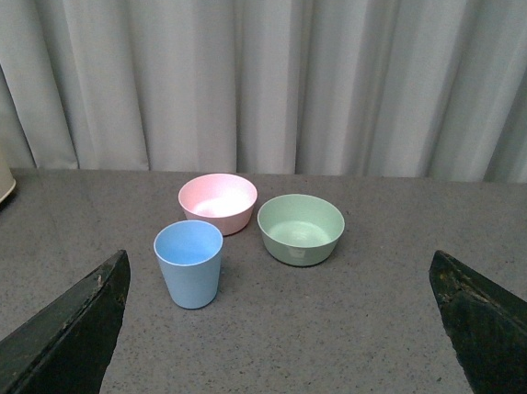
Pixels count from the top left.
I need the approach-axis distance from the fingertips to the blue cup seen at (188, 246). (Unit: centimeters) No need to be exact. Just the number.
27
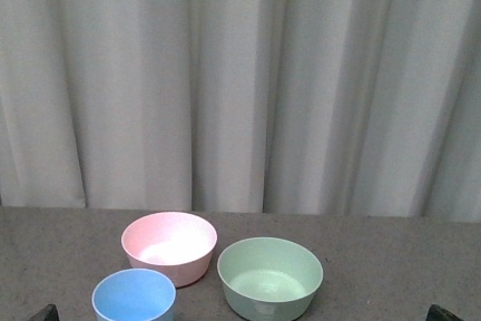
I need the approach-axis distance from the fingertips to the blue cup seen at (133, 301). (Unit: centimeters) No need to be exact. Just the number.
27
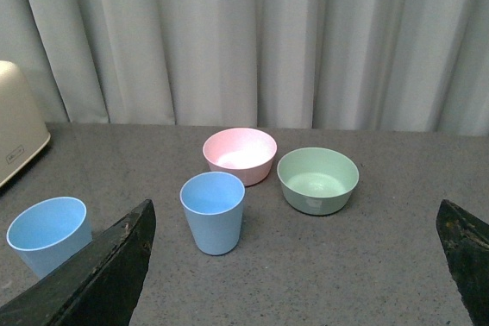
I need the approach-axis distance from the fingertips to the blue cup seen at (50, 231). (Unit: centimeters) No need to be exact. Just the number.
20
